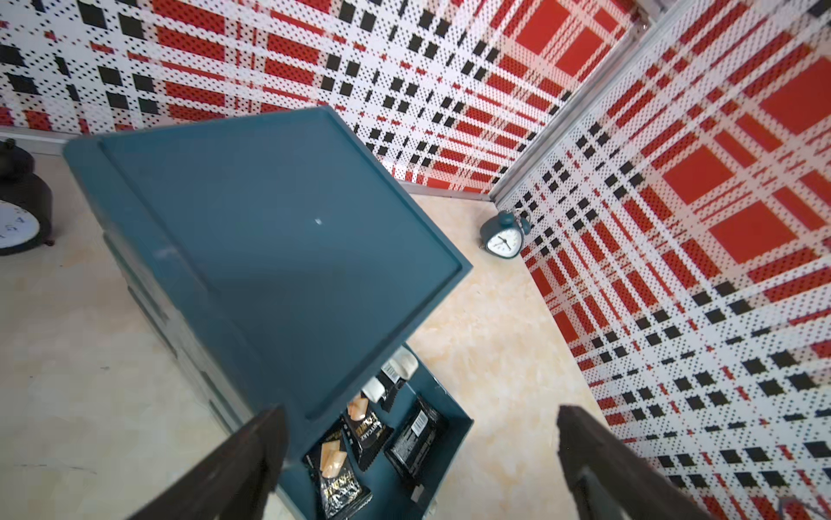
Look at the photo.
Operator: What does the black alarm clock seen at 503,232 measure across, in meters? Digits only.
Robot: 0.095
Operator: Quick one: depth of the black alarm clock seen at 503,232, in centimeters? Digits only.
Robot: 62.4
